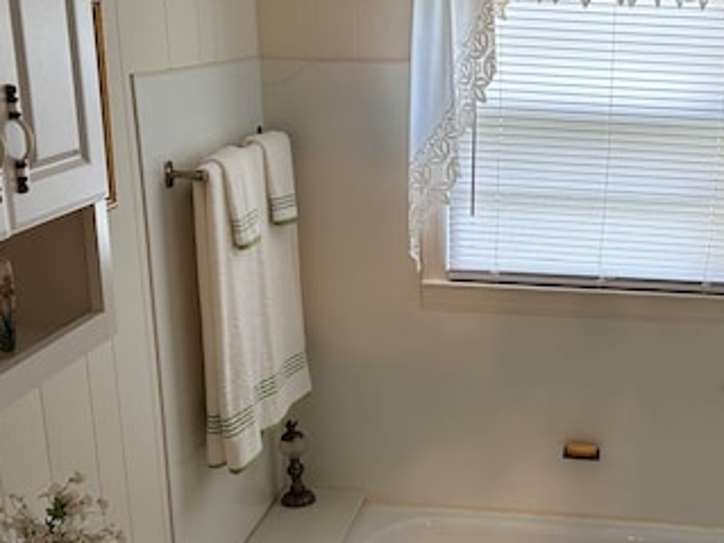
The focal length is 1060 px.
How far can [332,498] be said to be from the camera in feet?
10.6

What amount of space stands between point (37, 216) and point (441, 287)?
5.54ft

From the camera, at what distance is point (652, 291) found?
290 cm

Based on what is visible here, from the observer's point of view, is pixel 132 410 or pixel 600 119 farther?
pixel 600 119

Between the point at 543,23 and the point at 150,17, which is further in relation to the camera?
the point at 543,23

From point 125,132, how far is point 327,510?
4.61 feet

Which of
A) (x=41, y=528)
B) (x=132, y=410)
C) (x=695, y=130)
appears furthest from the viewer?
(x=695, y=130)

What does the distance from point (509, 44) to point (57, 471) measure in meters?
1.59

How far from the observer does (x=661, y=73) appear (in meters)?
2.77

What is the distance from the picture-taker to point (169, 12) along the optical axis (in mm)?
2436

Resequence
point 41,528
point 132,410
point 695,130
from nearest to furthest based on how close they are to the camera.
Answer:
1. point 41,528
2. point 132,410
3. point 695,130

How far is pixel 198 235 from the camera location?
2478 mm

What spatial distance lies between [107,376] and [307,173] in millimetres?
1082

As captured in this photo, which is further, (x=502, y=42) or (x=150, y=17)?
(x=502, y=42)

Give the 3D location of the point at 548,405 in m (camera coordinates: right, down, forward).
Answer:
(0.55, 0.39, 3.06)

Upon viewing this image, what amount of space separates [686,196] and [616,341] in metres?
0.45

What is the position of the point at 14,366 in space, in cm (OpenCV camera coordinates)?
(-47, 13, 151)

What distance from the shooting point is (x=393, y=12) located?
291cm

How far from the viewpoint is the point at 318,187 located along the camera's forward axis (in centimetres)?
309

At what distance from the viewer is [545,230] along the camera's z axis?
295cm

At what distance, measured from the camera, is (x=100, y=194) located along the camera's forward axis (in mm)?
1679

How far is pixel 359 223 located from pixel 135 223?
91 centimetres

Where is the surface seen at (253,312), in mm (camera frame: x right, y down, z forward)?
(-266, 104, 2686)
